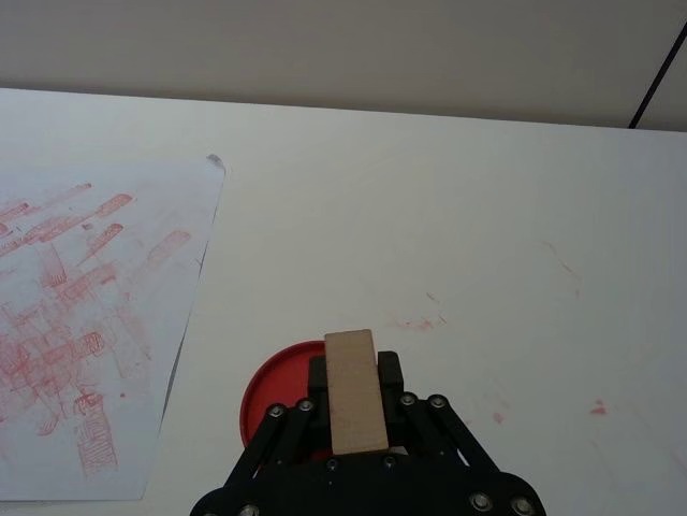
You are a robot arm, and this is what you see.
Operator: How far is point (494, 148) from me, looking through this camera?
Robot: 11.3 inches or so.
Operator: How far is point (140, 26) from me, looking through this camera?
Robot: 12.2 inches or so.
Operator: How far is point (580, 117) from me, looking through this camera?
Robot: 12.0 inches or so.
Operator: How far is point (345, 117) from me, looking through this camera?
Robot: 12.3 inches or so.
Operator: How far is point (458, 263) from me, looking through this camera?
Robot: 9.1 inches or so.
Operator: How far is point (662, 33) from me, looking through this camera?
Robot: 10.0 inches or so.
